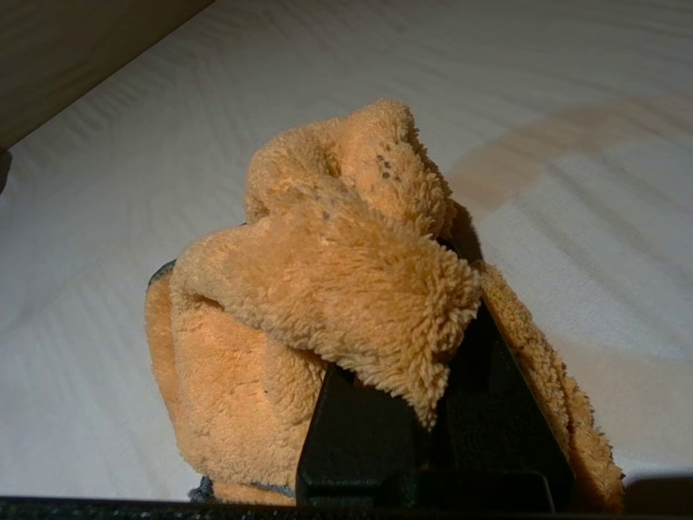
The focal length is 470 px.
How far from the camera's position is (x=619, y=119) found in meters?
0.181

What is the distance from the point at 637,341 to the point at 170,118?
0.288 m

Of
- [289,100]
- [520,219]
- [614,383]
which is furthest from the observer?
[289,100]

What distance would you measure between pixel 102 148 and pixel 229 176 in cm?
12.5

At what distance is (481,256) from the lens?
171 mm

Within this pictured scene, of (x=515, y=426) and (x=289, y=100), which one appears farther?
(x=289, y=100)

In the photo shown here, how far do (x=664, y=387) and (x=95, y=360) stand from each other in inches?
8.67

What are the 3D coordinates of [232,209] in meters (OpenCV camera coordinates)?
(-0.056, -0.025, 0.236)

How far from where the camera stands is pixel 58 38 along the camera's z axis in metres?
0.346

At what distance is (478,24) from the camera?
0.804 ft

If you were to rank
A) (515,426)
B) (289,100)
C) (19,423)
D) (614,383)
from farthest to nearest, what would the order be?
(289,100)
(19,423)
(614,383)
(515,426)

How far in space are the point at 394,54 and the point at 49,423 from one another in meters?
0.245

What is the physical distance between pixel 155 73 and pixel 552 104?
285 mm

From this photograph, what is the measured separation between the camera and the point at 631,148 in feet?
0.565

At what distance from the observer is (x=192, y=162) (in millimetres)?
271

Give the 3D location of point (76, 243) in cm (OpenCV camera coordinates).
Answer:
(-15.2, -1.0, 26.9)

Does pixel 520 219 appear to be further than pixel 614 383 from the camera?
Yes

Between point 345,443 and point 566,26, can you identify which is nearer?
point 345,443

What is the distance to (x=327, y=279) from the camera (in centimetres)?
8.8

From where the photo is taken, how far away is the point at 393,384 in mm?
82

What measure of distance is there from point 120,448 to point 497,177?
183 mm

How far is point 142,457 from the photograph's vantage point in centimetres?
17.7

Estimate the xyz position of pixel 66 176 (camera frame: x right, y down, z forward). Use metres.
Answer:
(-0.184, -0.055, 0.316)
